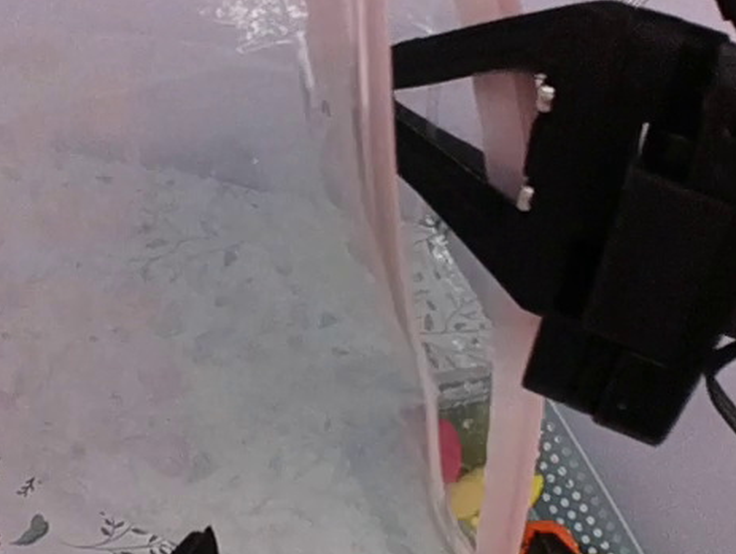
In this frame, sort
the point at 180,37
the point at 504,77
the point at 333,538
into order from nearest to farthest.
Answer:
the point at 504,77 < the point at 333,538 < the point at 180,37

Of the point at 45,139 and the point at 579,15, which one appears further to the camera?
the point at 45,139

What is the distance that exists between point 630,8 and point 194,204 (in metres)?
0.54

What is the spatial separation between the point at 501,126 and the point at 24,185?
485 mm

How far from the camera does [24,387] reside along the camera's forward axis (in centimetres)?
32.3

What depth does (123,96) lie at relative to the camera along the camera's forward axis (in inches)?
19.60

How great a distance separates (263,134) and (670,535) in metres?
0.69

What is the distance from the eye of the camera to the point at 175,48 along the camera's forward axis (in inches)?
19.06

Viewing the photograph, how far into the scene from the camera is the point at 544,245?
0.312 feet

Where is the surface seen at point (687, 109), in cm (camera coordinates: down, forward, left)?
(-2.7, 7.3, -5.1)

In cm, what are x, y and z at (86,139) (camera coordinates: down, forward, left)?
(-14.7, 51.3, 29.9)

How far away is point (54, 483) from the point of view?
0.960 ft

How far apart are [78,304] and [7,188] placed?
0.491ft

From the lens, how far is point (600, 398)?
0.271 ft

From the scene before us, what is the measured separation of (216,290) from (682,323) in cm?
46.5

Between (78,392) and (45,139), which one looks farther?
(45,139)

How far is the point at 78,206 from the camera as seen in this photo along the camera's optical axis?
1.520 feet

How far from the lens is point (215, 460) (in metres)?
0.37

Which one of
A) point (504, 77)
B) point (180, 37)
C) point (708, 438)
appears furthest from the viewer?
point (708, 438)

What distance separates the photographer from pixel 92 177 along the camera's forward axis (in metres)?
0.50

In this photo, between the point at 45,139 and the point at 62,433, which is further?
the point at 45,139

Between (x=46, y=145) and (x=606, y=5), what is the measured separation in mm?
566

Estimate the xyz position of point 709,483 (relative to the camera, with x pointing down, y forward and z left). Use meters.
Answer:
(0.238, 0.513, -0.397)
